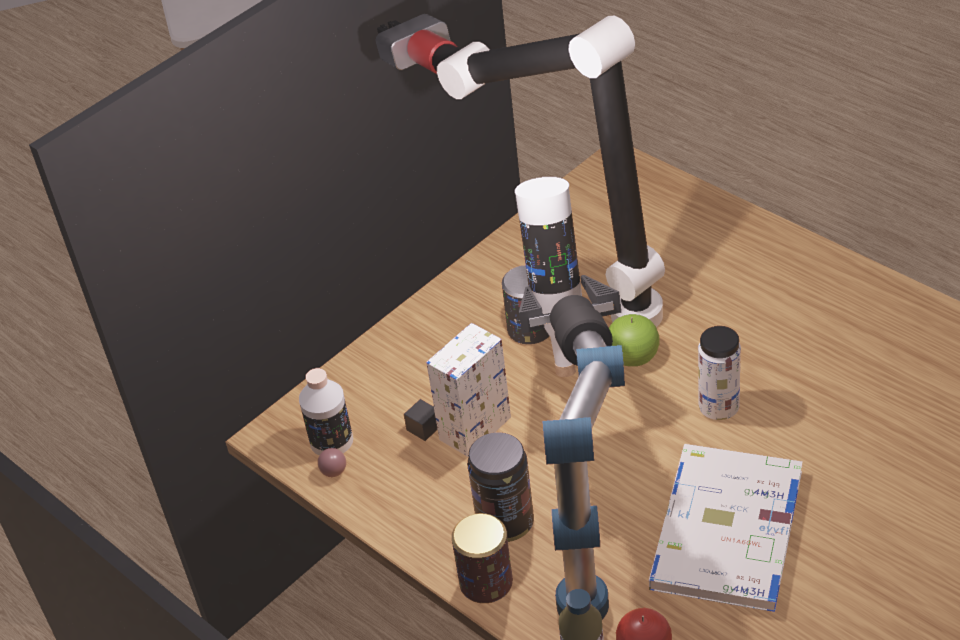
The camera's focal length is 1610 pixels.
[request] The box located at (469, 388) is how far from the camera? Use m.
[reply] 2.31
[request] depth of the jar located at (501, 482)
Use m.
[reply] 2.18
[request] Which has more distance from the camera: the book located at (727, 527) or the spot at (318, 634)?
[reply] spot at (318, 634)
